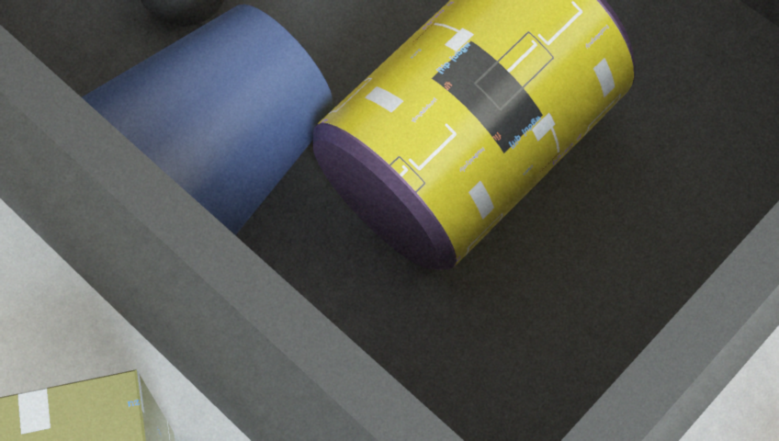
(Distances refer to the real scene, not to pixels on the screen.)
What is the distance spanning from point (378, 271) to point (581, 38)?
121mm

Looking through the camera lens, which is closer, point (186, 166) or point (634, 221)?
point (186, 166)

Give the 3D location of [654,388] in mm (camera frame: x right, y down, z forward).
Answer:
(64, 40, 300)

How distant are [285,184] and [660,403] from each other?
0.249 m

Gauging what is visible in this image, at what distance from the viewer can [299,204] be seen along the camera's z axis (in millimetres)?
511

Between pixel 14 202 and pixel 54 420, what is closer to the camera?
pixel 54 420

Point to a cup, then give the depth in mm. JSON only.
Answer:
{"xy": [221, 110], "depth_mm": 447}

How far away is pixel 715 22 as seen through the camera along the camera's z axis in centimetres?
54.7

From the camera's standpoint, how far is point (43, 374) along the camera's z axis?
48.3 cm

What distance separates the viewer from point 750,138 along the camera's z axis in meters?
0.521

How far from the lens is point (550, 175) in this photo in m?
0.515

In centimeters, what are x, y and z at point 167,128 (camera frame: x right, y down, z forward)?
(-7.8, -3.2, 43.8)

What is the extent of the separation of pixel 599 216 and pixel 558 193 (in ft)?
0.062

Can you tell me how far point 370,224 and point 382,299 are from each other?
3.0cm

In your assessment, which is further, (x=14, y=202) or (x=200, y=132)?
(x=14, y=202)

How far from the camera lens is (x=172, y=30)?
0.549 m

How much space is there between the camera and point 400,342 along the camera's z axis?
0.483 m

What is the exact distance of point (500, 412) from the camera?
470 mm
